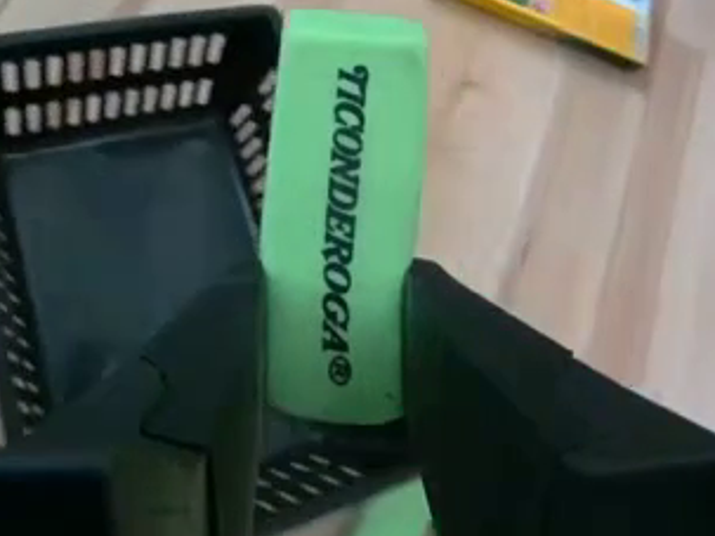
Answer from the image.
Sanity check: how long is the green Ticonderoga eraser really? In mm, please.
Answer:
57 millimetres.
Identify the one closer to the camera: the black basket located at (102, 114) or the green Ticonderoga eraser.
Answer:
The green Ticonderoga eraser.
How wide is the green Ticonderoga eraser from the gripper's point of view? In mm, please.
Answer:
21 millimetres.
